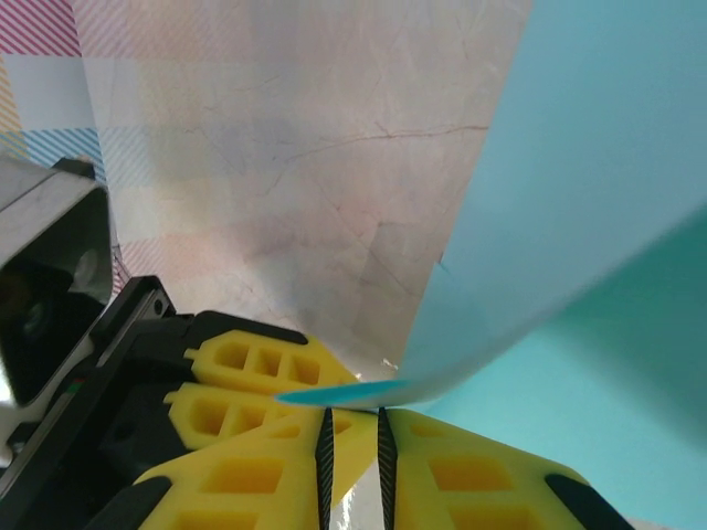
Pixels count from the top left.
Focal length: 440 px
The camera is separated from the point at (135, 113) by 375 mm.
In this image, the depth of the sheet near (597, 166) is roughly 89 mm.
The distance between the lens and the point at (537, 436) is 117 mm.
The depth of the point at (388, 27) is 125 mm.
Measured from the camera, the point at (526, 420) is 118 mm away.
